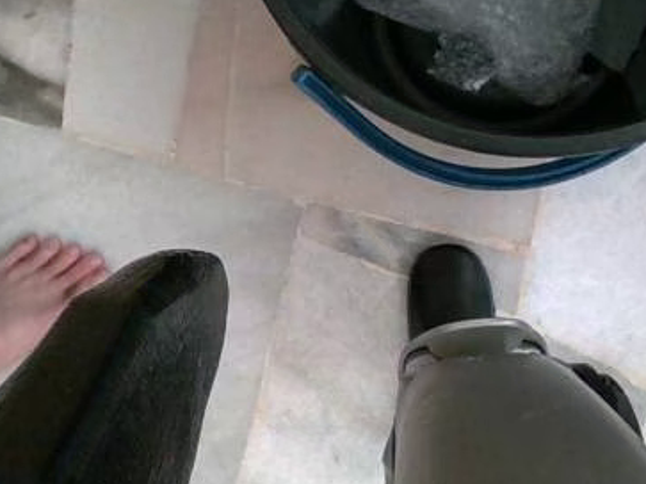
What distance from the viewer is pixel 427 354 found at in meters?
0.36

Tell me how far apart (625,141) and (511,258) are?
29.0 centimetres

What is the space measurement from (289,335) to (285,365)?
0.03 metres

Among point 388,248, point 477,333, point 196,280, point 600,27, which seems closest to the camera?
point 196,280

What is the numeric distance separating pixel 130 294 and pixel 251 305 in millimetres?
552

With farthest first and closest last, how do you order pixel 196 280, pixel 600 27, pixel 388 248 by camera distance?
pixel 388 248
pixel 600 27
pixel 196 280

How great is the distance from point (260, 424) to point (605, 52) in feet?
1.35

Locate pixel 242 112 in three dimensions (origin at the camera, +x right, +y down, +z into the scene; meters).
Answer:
(-0.067, -0.110, 0.613)

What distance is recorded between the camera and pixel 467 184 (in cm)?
34.7

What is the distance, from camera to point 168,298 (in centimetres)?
8.2

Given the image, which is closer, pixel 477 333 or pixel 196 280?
pixel 196 280

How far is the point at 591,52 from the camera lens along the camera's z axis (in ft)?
1.62

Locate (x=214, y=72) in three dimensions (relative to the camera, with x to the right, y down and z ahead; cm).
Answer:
(-9.2, -14.5, 61.6)

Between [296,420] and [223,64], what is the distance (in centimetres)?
30.9

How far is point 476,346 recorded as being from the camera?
342 mm

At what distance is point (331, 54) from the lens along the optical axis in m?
0.31

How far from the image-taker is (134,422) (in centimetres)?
7.1

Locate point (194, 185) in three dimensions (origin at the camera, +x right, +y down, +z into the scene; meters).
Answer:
(-0.110, -0.049, 0.631)

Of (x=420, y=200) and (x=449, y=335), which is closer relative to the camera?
(x=449, y=335)

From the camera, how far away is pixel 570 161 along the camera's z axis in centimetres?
37.0

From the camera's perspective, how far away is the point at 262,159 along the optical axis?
0.61 m

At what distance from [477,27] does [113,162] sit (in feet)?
1.11

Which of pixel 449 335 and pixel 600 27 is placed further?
pixel 600 27
